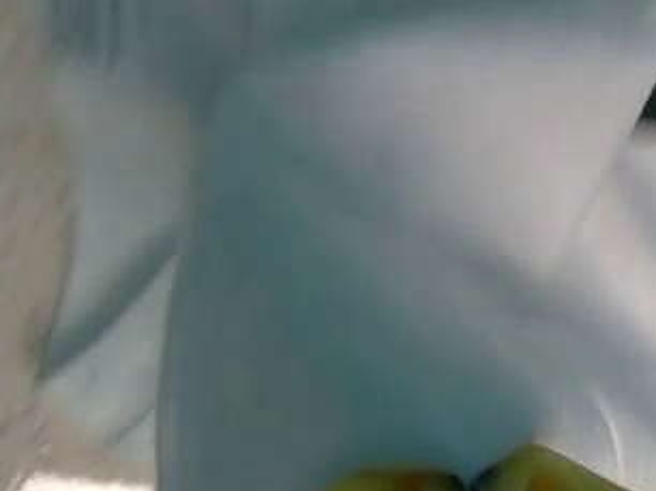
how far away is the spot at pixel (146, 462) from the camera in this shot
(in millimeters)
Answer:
That's 238 mm.
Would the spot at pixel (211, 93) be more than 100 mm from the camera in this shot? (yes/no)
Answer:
Yes.
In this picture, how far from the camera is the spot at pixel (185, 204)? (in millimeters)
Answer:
226 mm.
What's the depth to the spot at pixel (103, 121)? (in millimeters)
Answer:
220 mm.
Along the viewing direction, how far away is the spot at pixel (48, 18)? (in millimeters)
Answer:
Around 214 mm.
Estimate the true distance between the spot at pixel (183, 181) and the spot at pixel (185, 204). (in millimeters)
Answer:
Straight line: 6 mm.
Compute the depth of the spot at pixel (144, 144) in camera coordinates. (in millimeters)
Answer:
Its depth is about 223 mm.
